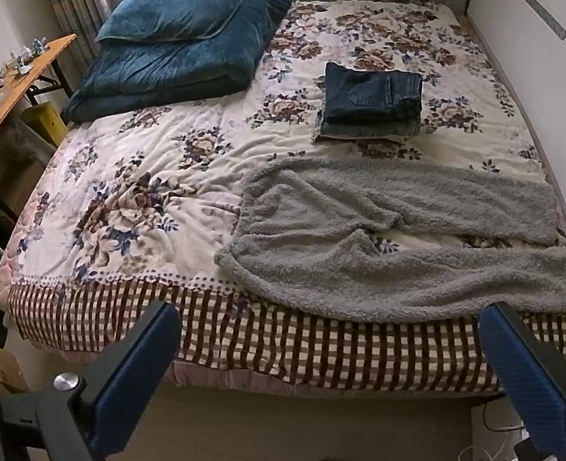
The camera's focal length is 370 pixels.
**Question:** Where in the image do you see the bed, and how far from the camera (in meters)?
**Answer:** (147, 173), 1.134 m

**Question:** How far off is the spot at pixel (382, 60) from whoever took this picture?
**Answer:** About 1.345 m.

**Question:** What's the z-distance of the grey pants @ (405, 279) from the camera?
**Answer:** About 0.840 m.

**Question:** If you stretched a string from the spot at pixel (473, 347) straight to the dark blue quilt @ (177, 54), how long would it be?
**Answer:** About 1.466 m.

